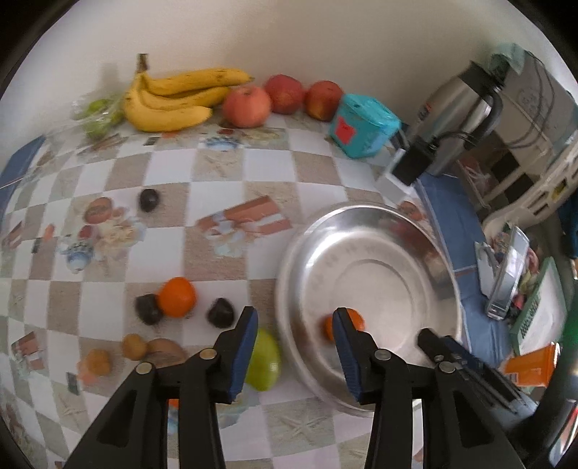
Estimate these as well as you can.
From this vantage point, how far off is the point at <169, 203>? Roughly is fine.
Roughly 22cm.

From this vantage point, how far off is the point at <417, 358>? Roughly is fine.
Roughly 21cm.

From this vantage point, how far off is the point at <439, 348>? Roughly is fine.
Roughly 13cm.

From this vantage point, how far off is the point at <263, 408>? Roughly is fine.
Roughly 17cm.

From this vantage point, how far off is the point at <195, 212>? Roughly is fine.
Roughly 23cm.

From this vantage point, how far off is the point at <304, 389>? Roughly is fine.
Roughly 18cm.

